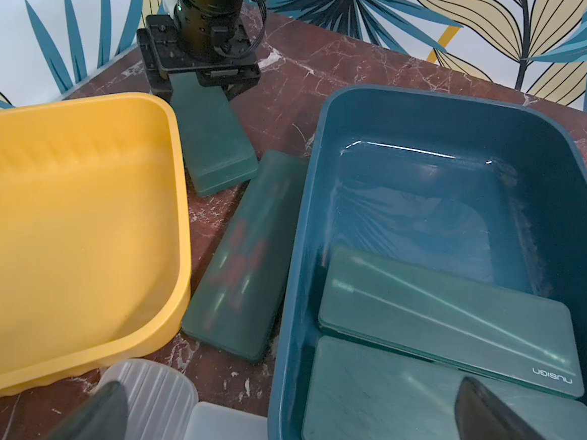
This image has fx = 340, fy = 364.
**From this photo, how wide is the teal storage box at (447,318)? Round it.**
3 in

**how far away is the teal storage box at (447,318) from the blue storage box at (450,183)
Round it.**
7 in

**The blue storage box at (450,183) — depth? Round it.**
15 in

